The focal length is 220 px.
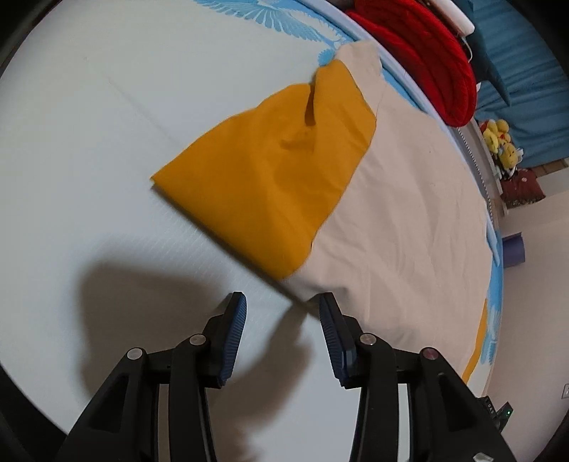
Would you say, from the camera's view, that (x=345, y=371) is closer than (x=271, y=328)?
Yes

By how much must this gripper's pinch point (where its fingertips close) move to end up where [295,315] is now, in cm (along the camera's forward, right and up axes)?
(0.8, 0.9, -1.4)

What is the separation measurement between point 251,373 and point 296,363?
0.106 feet

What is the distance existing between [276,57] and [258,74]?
0.054m

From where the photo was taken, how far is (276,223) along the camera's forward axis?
0.113 meters

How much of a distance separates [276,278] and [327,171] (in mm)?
75

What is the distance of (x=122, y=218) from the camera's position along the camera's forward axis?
0.098 m

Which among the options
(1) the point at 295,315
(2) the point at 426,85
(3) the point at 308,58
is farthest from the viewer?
(2) the point at 426,85

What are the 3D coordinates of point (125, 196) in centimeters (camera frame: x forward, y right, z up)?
(10.0, -9.1, 2.6)

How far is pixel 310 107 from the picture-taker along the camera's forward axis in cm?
15.2

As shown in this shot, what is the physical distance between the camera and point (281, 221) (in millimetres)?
114

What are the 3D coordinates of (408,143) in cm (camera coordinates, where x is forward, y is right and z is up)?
(20.4, 14.4, 11.3)

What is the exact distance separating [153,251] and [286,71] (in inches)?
8.66

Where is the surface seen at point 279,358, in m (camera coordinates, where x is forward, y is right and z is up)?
(0.127, -0.002, -0.075)

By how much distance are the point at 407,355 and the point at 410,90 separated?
62.7cm

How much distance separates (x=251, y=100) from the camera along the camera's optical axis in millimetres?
155

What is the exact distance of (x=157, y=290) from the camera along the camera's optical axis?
10.2cm

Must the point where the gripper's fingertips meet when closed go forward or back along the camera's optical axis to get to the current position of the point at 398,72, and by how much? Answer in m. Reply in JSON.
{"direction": "forward", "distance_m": 0.257}

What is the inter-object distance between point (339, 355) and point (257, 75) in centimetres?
22.6

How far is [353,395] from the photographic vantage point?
6.01 inches

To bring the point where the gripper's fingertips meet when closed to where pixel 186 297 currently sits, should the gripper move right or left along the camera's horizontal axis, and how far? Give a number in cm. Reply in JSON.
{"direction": "left", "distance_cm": 5.2}

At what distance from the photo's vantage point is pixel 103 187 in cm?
9.3

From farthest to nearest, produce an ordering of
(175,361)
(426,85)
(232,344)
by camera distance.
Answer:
(426,85) > (232,344) > (175,361)

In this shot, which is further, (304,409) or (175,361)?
(304,409)

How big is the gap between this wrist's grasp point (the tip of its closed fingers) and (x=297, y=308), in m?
0.017

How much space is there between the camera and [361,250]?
0.146 meters

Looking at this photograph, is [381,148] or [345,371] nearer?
[345,371]
